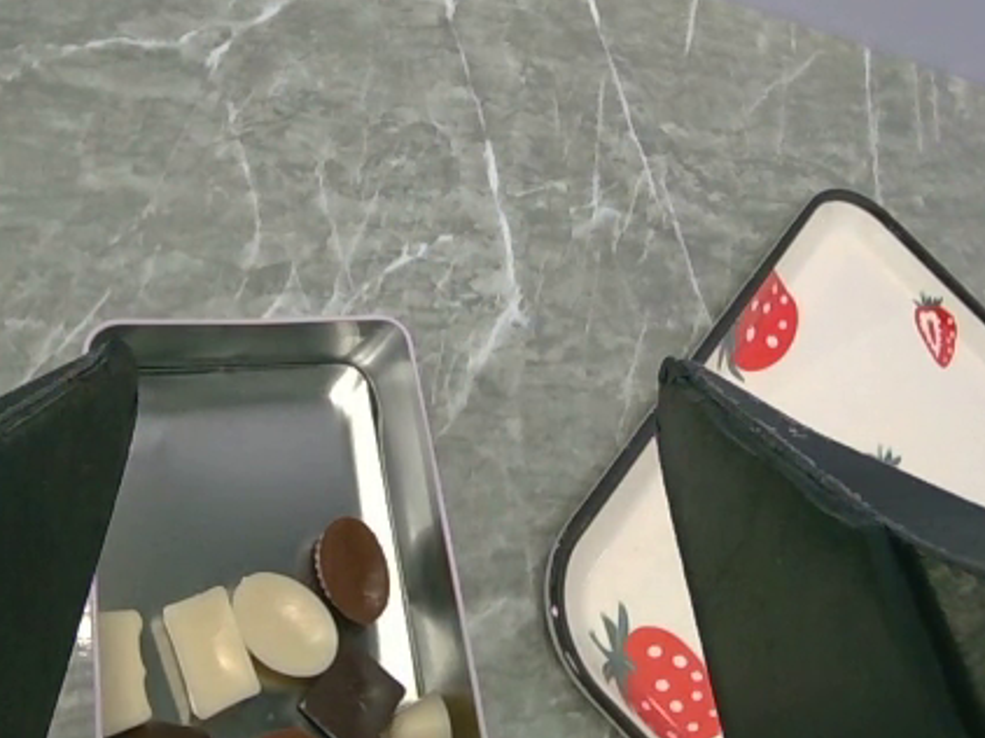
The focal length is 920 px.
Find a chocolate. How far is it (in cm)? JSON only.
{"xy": [351, 701], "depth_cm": 29.9}
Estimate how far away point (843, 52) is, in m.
0.640
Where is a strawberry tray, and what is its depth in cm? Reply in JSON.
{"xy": [855, 335], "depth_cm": 50.5}
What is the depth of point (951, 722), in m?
0.065
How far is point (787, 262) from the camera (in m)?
0.501
